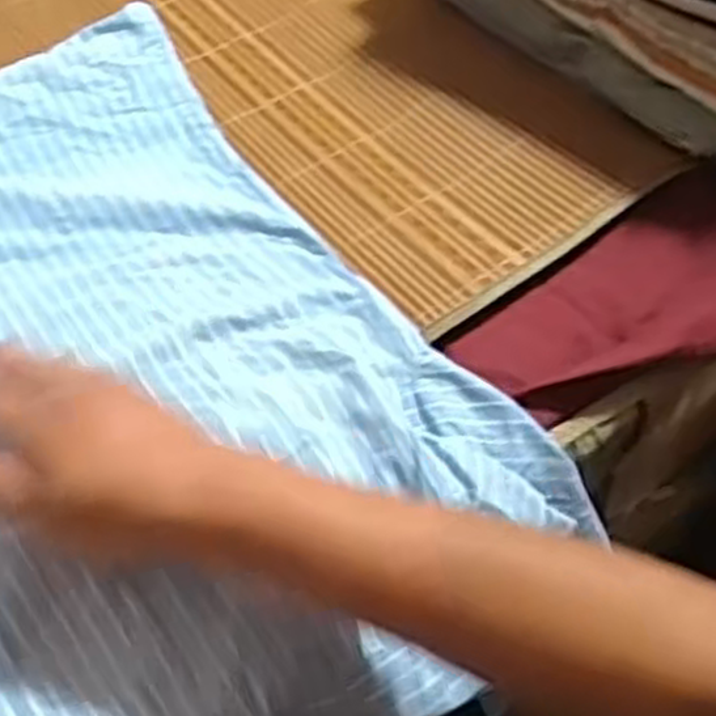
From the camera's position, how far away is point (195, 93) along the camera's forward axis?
67.0cm

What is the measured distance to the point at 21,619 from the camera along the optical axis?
1.472ft

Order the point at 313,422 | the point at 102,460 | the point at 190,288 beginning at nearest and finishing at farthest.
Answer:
the point at 102,460, the point at 313,422, the point at 190,288

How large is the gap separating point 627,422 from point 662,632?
0.784ft

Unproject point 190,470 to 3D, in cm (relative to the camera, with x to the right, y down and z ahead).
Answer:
(-7.1, 4.8, 42.3)

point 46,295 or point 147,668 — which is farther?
point 46,295

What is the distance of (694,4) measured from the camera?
2.006ft

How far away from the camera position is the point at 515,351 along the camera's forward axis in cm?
58.2

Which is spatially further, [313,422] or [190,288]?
[190,288]

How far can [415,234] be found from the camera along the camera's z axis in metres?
0.620

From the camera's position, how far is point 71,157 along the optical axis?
2.066 feet

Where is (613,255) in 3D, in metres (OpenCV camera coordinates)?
(0.147, -0.059, 0.615)

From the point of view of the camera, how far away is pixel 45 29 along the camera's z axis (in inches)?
28.73

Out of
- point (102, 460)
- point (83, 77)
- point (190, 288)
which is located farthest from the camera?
point (83, 77)

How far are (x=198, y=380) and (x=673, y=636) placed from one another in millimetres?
277

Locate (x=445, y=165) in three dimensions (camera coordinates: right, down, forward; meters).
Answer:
(0.054, -0.121, 0.657)

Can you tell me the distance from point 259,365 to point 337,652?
0.166m

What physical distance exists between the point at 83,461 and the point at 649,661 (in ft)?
0.771

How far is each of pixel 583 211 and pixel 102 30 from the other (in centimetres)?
33.4

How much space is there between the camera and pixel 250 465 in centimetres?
42.6

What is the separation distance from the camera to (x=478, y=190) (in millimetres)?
643

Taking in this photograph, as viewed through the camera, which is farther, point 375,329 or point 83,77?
point 83,77

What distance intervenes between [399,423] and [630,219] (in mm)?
208
